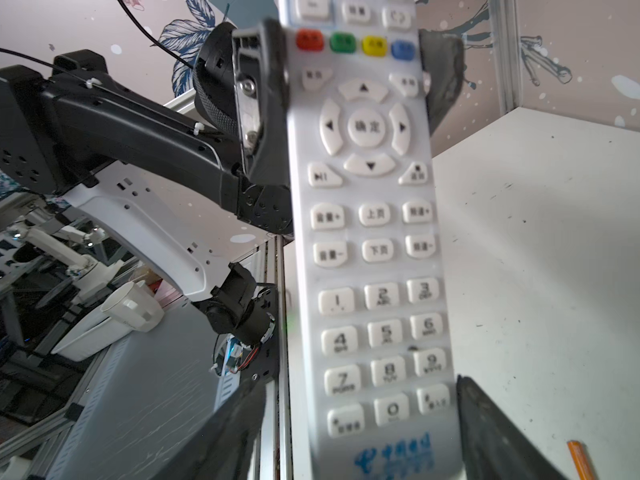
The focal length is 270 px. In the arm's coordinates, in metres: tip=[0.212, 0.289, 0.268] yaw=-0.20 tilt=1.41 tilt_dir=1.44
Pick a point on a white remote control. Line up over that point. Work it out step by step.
White remote control: at (384, 429)
Going straight down, the gripper lands at: (354, 389)
Gap right in the picture ≈ 0.011 m
Gap up in the picture ≈ -0.014 m
Picture right, in the arm's axes = (cos(yaw), sin(yaw)) = (cos(-0.20), sin(-0.20)) = (0.980, -0.199)
Picture up, in the arm's axes = (-sin(yaw), cos(yaw)) = (0.199, 0.980)
Move = gap right × picture right + gap up × picture up = 0.011 × (0.980, -0.199) + (-0.014) × (0.199, 0.980) = (0.008, -0.016) m
Target = tip + move = (0.212, 0.289) + (0.008, -0.016) = (0.220, 0.273) m
Length of the move = √(0.008² + (-0.016)²) = 0.018 m
Already lined up (within 0.02 m)? 0.018 < 0.02, so yes
